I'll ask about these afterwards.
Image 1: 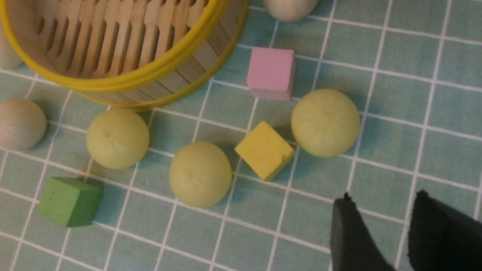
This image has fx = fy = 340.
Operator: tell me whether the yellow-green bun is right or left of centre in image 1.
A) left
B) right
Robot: B
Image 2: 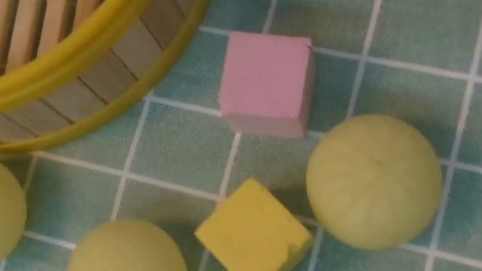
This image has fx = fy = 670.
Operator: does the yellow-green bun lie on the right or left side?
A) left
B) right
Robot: B
